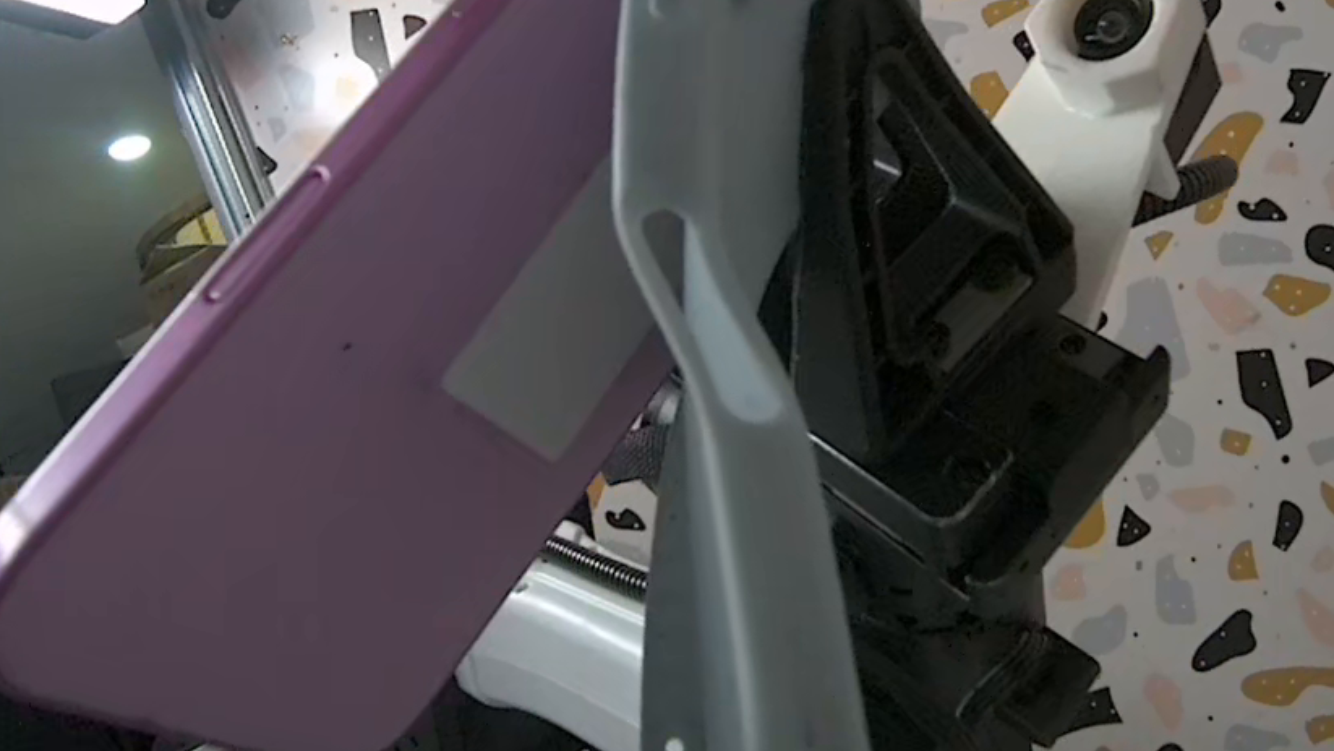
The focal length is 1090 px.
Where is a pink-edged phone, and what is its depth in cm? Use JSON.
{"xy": [269, 537], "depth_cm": 12.8}
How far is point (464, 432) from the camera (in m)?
0.142
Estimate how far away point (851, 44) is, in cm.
17.8
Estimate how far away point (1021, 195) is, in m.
0.214
